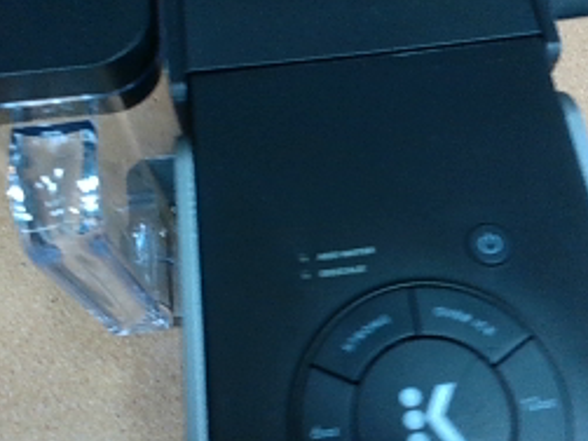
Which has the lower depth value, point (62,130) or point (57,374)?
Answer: Looks like point (62,130).
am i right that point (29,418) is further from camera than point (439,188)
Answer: yes
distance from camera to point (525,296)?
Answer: I'd estimate 18.6 centimeters.
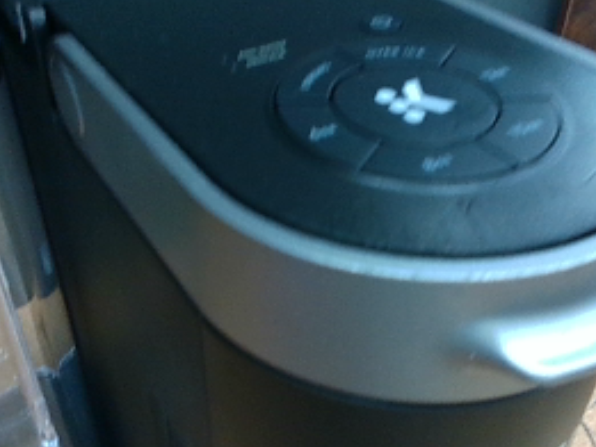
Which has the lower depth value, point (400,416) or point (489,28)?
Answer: Looks like point (400,416).
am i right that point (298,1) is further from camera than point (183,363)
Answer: yes
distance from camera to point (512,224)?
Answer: I'd estimate 13.0 centimeters.
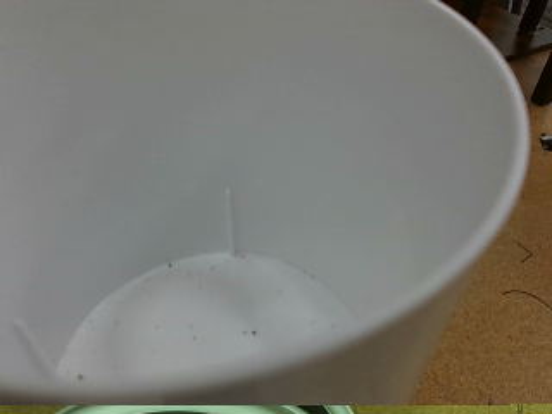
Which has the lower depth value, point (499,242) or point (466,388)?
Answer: Looks like point (466,388).
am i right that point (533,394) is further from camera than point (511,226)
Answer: no
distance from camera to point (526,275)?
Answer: I'd estimate 46.2 centimeters.
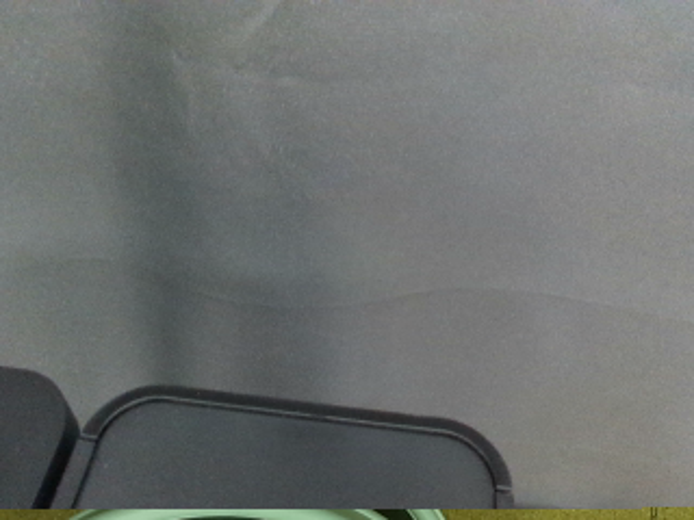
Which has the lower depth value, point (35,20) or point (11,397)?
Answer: Looks like point (11,397).
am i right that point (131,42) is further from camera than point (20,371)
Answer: yes
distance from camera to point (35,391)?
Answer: I'd estimate 19.0 centimeters.
